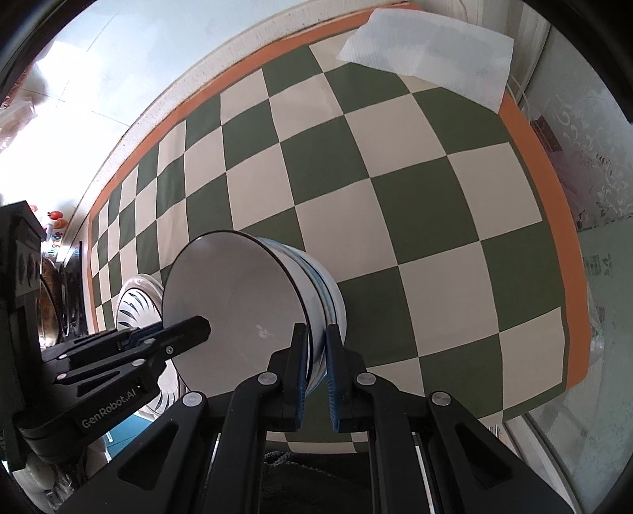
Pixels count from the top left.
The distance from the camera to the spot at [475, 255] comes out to 15.8 centimetres.
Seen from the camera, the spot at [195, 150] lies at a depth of 26.9 centimetres.
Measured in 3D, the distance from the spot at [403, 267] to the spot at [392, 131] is 12.0 centimetres.
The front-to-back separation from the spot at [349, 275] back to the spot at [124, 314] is 6.9 centimetres.
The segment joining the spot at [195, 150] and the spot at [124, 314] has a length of 24.9 centimetres.
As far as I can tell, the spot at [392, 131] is 18.2 centimetres from the camera.
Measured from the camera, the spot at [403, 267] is 17.9 centimetres away.
